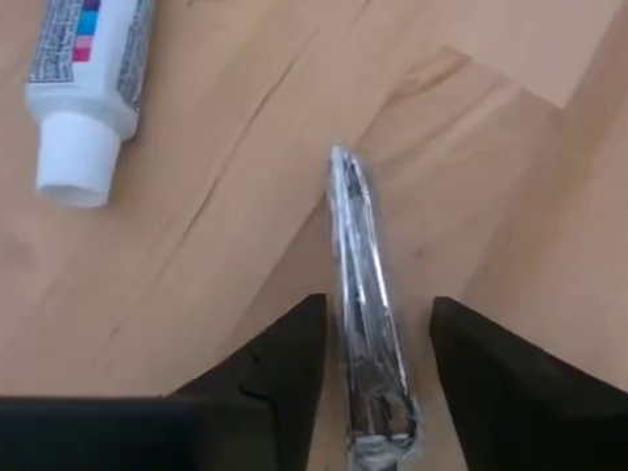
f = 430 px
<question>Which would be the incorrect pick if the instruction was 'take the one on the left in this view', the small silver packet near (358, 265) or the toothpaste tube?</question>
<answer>The small silver packet.</answer>
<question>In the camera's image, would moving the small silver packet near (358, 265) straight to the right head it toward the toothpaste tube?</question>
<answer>No.</answer>
